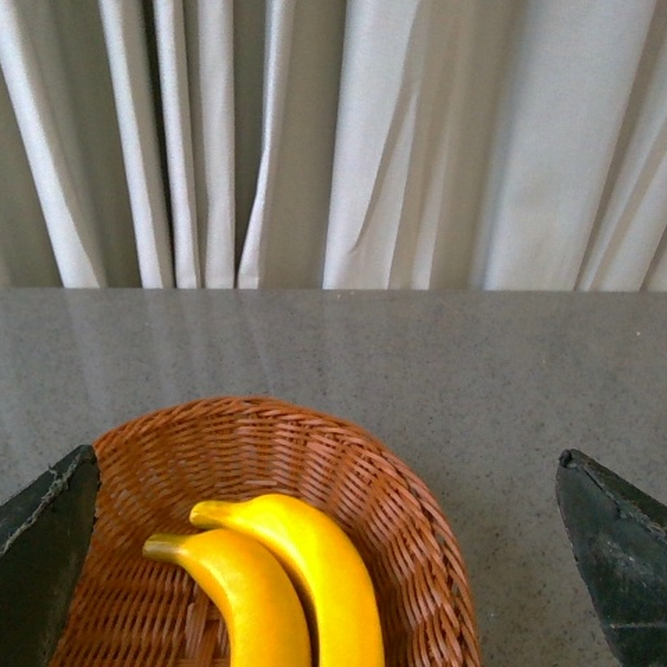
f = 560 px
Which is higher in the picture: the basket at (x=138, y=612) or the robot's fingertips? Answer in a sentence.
In the picture, the robot's fingertips appear higher than the basket at (x=138, y=612).

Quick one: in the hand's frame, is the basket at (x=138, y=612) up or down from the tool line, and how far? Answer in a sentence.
Move the gripper 220 mm down.

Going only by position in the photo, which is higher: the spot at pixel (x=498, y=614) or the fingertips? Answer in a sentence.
The fingertips are higher in the photo.

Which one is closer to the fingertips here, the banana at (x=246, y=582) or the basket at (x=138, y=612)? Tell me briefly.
Looks like the banana.

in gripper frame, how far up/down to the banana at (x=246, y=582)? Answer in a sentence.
It's 176 mm down.

